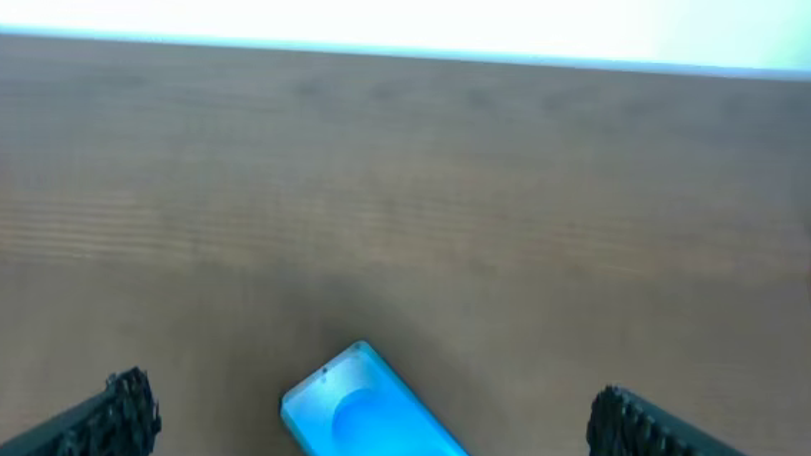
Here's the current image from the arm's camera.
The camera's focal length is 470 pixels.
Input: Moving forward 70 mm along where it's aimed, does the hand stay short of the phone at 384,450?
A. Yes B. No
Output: A.
